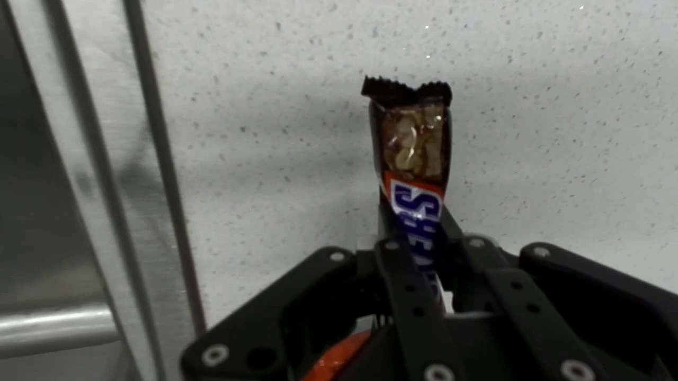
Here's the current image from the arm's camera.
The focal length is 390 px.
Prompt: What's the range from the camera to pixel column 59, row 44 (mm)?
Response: About 166 mm.

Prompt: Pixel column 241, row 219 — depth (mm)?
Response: About 225 mm.

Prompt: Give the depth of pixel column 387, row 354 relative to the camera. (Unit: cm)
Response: About 8.2 cm.

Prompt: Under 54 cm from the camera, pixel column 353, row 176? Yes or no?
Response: Yes.

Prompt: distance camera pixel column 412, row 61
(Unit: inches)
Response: About 8.0 in.

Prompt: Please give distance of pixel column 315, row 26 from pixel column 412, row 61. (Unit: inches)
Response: About 2.1 in.

